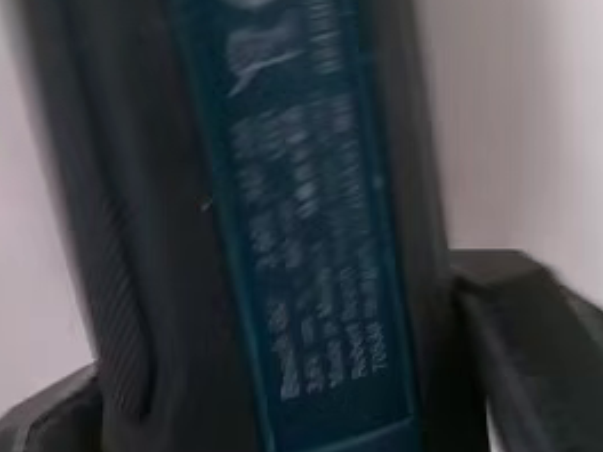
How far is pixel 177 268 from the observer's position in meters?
0.067

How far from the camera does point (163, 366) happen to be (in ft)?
0.229

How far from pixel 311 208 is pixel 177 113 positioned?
0.040 ft

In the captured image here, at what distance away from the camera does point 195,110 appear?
0.211 ft

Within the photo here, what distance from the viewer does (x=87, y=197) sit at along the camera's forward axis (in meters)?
0.070

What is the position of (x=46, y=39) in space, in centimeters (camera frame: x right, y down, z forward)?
(-1.9, -1.4, 6.8)

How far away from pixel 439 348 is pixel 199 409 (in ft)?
0.070

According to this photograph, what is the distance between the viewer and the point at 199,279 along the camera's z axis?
0.067 meters

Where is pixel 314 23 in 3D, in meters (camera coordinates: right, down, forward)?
(0.001, -0.014, 0.066)

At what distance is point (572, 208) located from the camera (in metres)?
0.106

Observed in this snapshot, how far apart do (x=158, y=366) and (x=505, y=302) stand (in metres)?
0.030

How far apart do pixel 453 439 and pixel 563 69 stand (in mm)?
45

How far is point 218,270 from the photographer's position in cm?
6.6

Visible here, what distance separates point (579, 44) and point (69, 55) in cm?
5.9

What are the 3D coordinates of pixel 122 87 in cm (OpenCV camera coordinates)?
(-1.3, -1.0, 6.5)

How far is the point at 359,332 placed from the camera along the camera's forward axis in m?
0.070

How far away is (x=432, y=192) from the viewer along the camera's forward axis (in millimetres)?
77

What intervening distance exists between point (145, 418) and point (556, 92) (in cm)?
5.9
